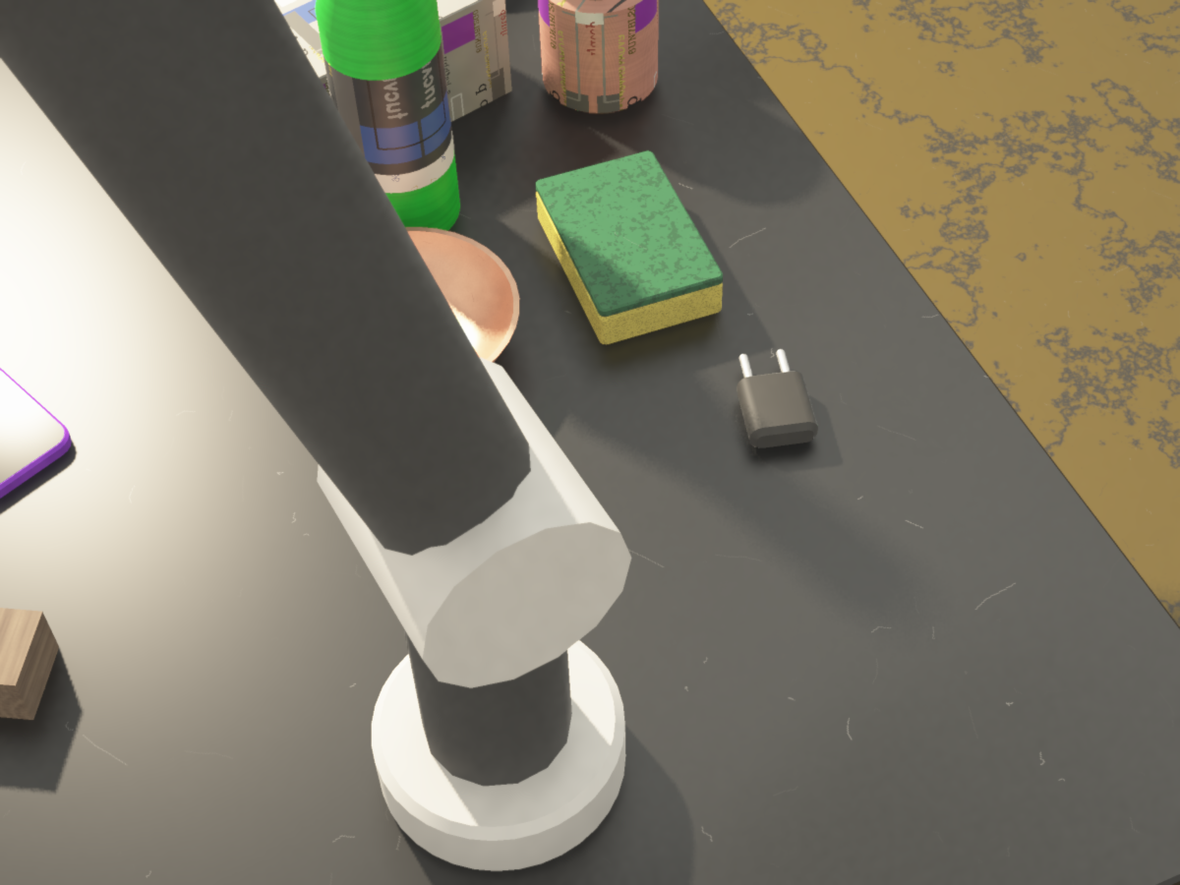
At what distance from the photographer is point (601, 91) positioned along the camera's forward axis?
3.328ft

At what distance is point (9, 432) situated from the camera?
88.5 cm

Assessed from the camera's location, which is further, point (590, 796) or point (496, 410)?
point (590, 796)

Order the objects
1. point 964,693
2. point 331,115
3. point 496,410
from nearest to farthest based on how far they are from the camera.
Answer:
point 331,115 < point 496,410 < point 964,693

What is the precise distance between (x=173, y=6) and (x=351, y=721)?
44.9 centimetres

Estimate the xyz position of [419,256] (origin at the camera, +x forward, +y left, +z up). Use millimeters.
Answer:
(521, 50, 54)

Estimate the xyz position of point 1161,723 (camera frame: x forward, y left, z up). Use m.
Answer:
(0.775, -0.247, -0.121)

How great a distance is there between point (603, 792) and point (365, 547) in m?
0.174

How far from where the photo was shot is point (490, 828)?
0.714 metres

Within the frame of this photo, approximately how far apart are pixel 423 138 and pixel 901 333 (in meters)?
0.265

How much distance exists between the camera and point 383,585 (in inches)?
24.21

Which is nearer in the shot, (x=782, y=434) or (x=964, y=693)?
(x=964, y=693)

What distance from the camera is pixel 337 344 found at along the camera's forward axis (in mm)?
493

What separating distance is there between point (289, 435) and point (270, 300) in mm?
426

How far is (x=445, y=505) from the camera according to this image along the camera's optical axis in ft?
1.872

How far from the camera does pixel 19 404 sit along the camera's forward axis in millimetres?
896

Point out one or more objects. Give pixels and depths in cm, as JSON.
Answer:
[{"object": "sponge", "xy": [628, 247], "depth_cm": 92.7}]

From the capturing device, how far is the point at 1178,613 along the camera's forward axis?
1.558m
